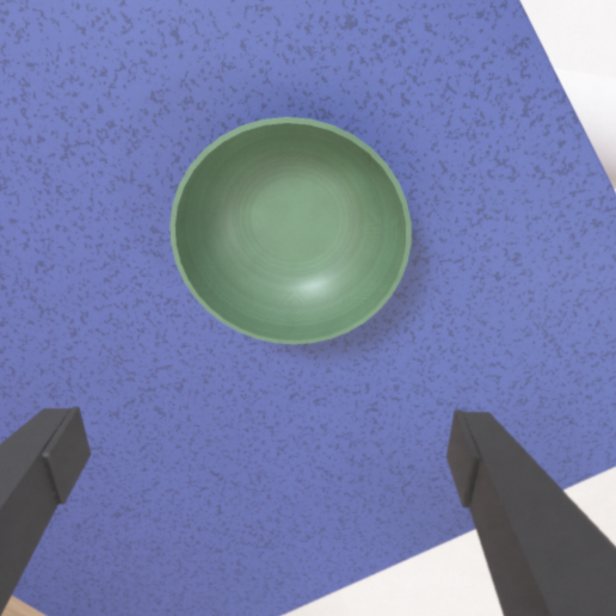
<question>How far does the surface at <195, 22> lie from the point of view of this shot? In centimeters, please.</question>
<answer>29.0 cm.</answer>
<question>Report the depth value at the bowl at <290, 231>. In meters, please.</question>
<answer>0.345 m.</answer>
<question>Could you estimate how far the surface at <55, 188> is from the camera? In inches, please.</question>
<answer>13.3 in.</answer>
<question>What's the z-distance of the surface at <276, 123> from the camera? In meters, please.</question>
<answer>0.272 m.</answer>
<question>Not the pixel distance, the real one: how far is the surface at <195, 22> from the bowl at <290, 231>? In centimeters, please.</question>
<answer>13.5 cm.</answer>
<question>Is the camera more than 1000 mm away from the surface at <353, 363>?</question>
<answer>No.</answer>
